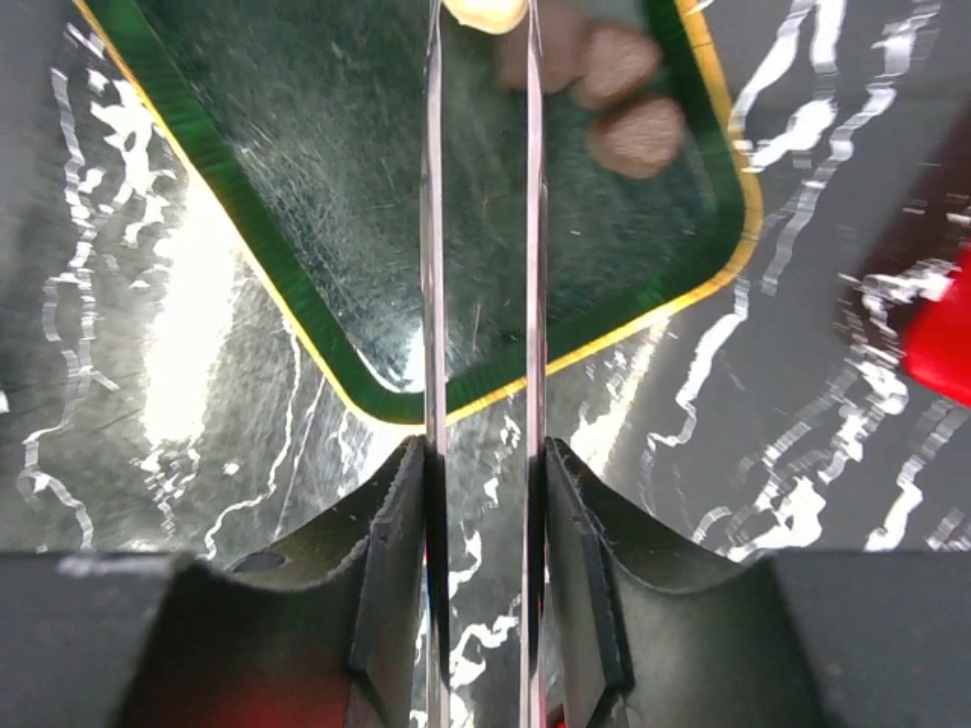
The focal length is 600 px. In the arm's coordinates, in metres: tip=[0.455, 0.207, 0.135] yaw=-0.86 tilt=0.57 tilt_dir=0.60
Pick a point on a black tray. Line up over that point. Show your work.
Black tray: pixel (311, 311)
Going straight down, the gripper lands at: (470, 335)
Gap right in the image ≈ -0.065 m
Gap up in the image ≈ 0.015 m
Image right, in the arm's axes = (cos(yaw), sin(yaw)) = (cos(-0.86), sin(-0.86)) = (0.652, -0.758)
Image up, in the arm's axes = (-sin(yaw), cos(yaw)) = (0.758, 0.652)
Move = gap right × image right + gap up × image up = -0.065 × (0.652, -0.758) + 0.015 × (0.758, 0.652) = (-0.031, 0.059) m
Goal = tip + move = (0.455, 0.207) + (-0.031, 0.059) = (0.424, 0.266) m
Length of the move = √((-0.031)² + 0.059²) = 0.067 m
Lined up to begin with (within 0.02 m)? 0.067 ≥ 0.02, so no
